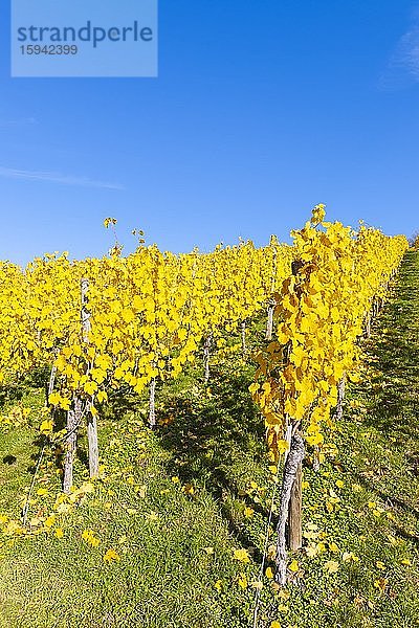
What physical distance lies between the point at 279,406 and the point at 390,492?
2929 mm

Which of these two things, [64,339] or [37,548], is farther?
[64,339]

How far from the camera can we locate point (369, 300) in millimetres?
12125

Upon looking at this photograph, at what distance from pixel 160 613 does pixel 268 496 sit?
2.06 meters

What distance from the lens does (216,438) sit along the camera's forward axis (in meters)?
7.38

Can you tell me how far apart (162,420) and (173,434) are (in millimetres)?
656

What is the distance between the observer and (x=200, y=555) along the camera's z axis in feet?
15.9

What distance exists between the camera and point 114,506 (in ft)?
19.0

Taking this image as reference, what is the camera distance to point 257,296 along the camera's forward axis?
13242mm

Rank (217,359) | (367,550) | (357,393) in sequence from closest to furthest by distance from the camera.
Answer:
(367,550)
(357,393)
(217,359)

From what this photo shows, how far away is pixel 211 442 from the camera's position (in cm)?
725

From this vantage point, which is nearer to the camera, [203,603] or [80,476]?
[203,603]

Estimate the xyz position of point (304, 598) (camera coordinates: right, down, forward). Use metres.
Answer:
(0.93, 2.79, 4.34)

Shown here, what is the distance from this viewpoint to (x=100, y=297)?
719 cm

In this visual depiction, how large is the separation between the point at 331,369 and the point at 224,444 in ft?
10.6

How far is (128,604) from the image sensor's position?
4.32 metres

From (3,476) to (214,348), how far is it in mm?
7520

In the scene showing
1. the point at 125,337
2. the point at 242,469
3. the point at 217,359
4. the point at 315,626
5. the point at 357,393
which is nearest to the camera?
the point at 315,626

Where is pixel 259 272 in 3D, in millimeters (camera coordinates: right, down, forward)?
(1630, -1355, 14492)

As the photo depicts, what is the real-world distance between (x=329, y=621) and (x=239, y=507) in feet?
5.48

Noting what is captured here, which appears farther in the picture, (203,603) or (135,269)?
(135,269)

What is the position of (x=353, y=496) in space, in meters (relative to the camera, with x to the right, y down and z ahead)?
(1.92, 2.44, 5.91)

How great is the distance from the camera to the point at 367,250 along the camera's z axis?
11.0 meters
